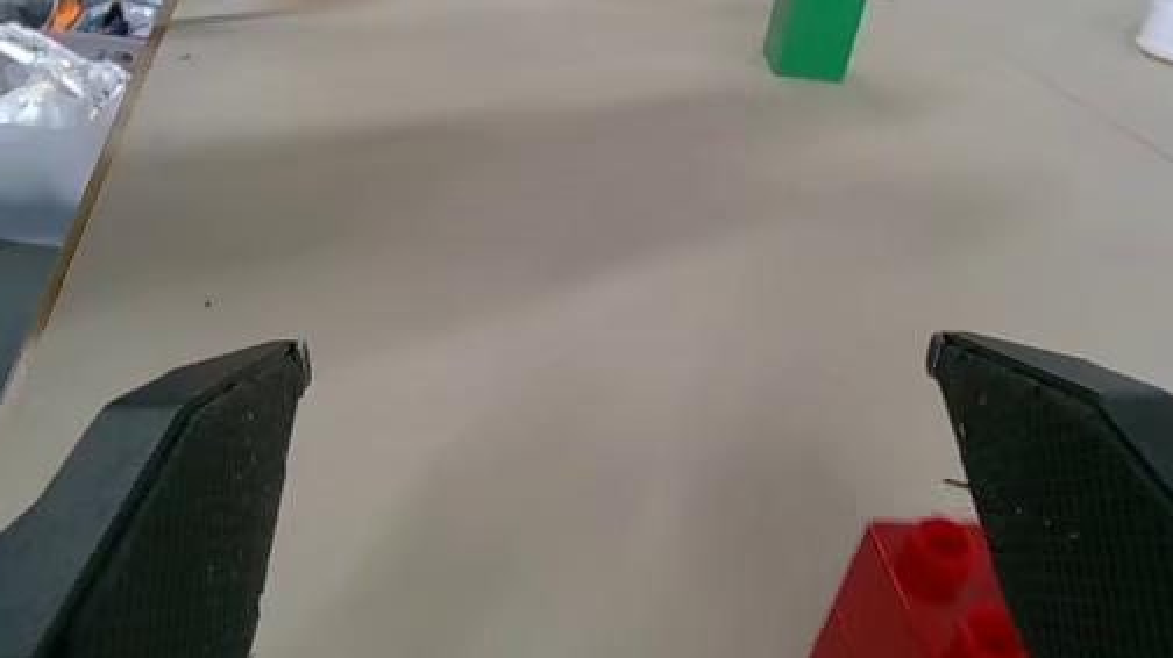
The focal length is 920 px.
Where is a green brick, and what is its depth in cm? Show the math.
Location: (815, 8)
Opposite edges: (773, 13), (857, 32)
Size in the image = sqrt((857 - 773)**2 + (32 - 13)**2) = 86 px
Real size ~ 3.7 cm
Depth = focal length * real size / size in the image = 920 * 3.7 / 86 = 39.6 cm
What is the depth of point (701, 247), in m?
0.272
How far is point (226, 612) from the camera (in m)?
0.077
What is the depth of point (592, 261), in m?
0.259
